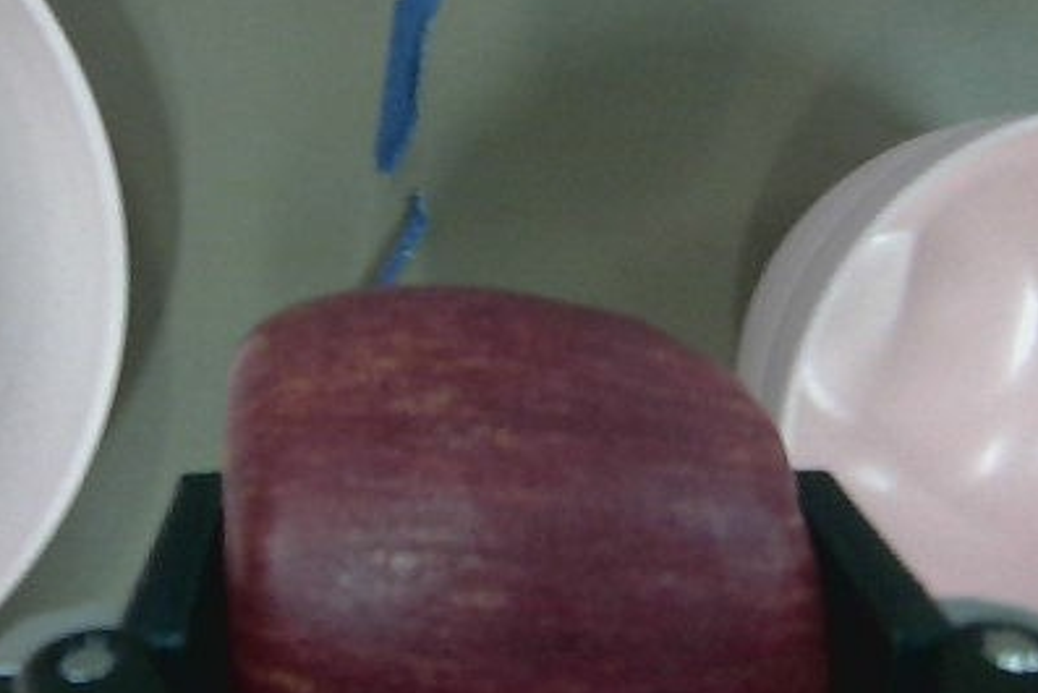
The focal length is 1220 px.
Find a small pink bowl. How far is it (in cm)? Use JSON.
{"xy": [989, 325], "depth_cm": 30.3}
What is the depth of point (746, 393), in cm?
14.8
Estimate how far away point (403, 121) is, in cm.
26.0
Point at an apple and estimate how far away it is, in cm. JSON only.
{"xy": [526, 613], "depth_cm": 11.5}
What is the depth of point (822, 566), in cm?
13.2
